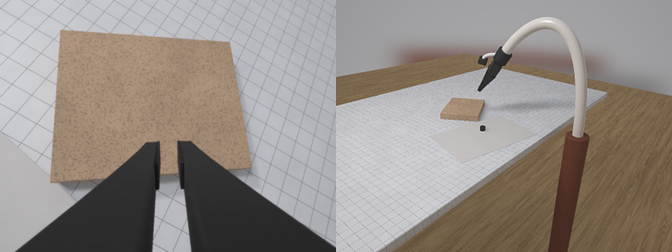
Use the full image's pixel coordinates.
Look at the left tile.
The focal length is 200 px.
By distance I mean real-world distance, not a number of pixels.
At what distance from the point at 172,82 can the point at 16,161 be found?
7.10 inches

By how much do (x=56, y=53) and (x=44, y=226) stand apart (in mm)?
188

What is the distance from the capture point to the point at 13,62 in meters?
0.23

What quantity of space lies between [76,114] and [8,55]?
117mm

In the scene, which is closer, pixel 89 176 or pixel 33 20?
pixel 89 176

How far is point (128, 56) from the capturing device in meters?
0.23

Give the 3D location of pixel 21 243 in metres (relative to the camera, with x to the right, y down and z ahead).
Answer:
(-0.135, 0.108, 0.188)

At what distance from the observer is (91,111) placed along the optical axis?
207 mm

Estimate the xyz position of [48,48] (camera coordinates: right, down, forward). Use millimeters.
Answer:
(-142, -92, 244)

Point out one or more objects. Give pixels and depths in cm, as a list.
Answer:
- box (143, 102): 22.0 cm

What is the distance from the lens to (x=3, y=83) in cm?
22.3

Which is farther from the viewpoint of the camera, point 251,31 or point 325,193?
point 251,31

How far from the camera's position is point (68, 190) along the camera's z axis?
208 millimetres

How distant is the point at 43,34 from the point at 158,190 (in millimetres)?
231

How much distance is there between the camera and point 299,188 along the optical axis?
0.856ft

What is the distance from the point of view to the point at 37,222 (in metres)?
0.19

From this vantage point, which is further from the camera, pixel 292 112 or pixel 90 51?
pixel 292 112

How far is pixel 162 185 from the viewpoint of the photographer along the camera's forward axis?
0.23 m
